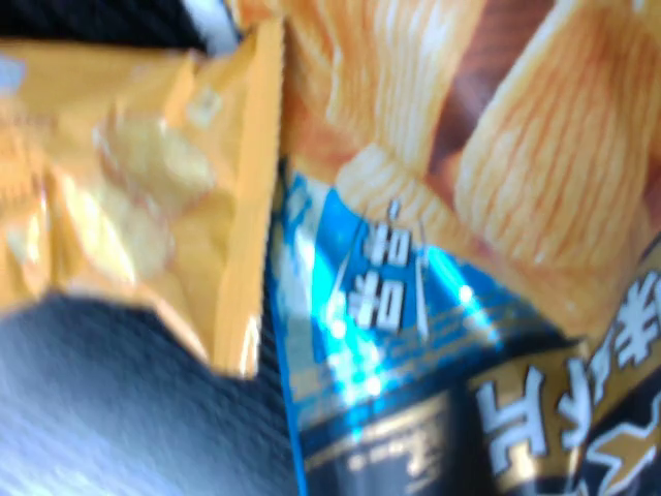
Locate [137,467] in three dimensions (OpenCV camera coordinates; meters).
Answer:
(-0.054, 0.058, 0.178)

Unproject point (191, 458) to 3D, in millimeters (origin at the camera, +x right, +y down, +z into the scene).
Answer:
(-39, 56, 178)

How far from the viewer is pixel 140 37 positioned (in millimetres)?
158

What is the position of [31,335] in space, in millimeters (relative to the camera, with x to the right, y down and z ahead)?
(-80, 20, 170)

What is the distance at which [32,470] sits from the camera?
0.580ft

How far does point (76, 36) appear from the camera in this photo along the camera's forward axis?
15.7 centimetres

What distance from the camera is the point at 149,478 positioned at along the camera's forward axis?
0.18 metres

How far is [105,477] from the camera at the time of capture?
0.18 m

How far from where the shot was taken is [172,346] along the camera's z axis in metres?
0.17

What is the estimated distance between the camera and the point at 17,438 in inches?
6.89

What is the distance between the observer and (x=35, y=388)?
0.17 meters

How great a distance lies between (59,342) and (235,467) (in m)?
0.06

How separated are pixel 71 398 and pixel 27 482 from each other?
2.8 cm

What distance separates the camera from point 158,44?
15.8 cm
